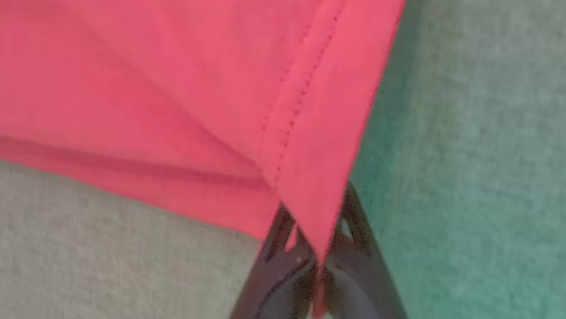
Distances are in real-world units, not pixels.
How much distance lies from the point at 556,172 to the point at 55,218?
6.61 inches

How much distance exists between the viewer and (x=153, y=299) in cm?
15.3

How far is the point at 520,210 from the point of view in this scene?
108 mm

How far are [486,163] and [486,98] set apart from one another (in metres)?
0.016

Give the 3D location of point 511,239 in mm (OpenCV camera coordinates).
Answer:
(58, 21, 110)

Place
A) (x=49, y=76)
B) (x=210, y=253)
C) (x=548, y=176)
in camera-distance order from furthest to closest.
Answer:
(x=49, y=76)
(x=210, y=253)
(x=548, y=176)

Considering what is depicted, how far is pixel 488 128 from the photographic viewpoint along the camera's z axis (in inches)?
4.29

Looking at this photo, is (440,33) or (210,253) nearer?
(440,33)

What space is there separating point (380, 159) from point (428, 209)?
0.060 feet

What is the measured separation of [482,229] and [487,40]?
0.158ft

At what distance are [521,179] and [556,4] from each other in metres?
0.043

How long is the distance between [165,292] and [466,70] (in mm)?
115

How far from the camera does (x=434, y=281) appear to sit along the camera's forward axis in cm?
11.9

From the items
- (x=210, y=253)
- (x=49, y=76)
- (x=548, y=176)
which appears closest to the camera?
(x=548, y=176)

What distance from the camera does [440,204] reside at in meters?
0.116

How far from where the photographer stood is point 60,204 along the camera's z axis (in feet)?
0.560

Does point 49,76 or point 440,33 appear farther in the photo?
point 49,76

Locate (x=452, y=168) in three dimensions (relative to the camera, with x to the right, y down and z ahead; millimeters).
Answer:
(44, 2, 113)

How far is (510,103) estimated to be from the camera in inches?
4.19

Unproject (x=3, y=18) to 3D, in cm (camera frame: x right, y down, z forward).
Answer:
(-9.8, -5.0, 16.1)

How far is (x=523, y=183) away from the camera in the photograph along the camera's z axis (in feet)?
0.352

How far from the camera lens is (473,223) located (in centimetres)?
11.3
